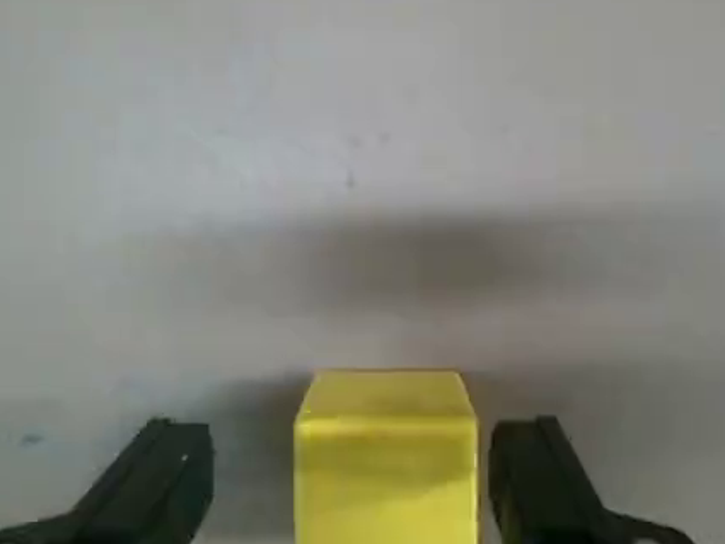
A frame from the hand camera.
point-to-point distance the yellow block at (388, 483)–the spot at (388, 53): 5.2 in
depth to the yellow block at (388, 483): 7.1 in
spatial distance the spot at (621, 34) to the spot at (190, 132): 5.7 in
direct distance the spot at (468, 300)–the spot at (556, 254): 1.3 in
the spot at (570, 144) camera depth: 8.3 in
